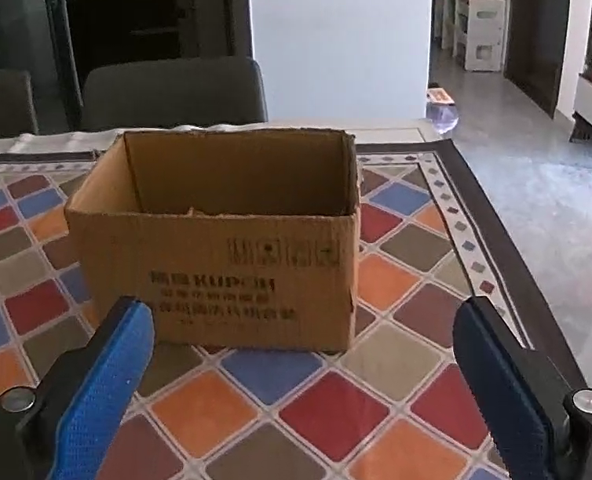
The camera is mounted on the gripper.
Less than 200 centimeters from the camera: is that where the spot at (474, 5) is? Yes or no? No
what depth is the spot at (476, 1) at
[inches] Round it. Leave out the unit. 123
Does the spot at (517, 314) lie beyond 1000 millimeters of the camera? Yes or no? No
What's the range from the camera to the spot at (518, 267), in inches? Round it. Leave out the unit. 20
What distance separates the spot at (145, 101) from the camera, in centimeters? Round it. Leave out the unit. 88
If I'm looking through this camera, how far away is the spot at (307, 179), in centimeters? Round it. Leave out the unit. 48
